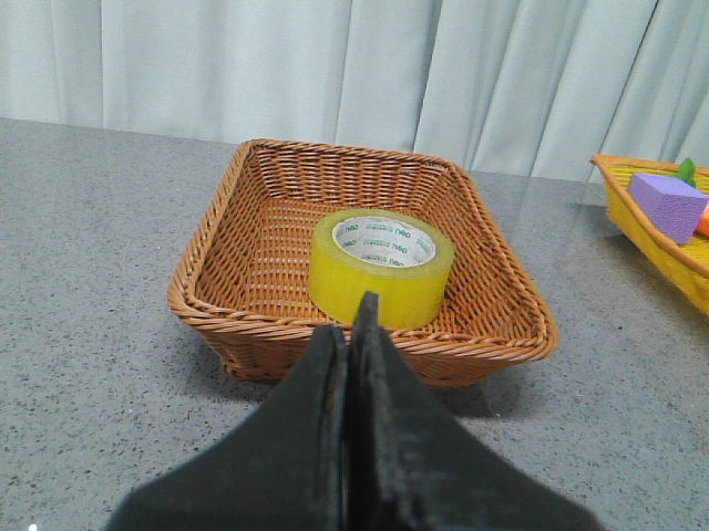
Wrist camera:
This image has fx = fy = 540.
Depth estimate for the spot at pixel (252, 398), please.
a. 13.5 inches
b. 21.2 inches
a. 13.5 inches
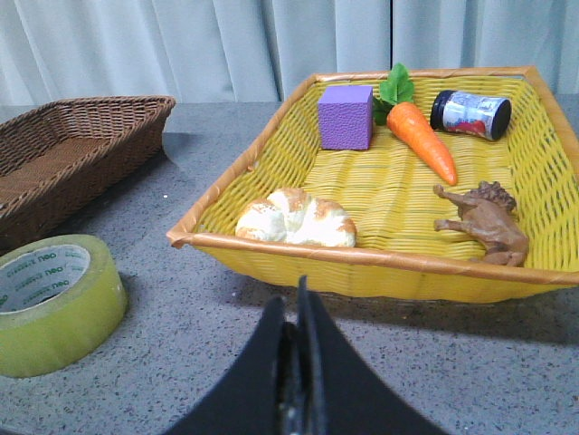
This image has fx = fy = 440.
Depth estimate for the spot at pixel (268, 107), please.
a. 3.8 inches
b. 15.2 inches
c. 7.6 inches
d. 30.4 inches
d. 30.4 inches
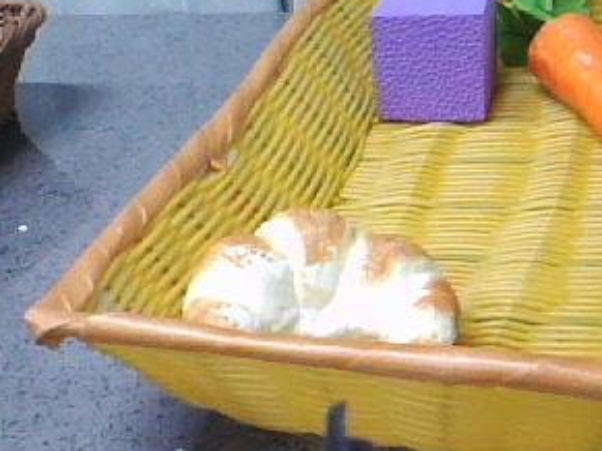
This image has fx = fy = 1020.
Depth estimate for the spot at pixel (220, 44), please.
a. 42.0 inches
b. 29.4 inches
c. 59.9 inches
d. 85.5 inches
b. 29.4 inches
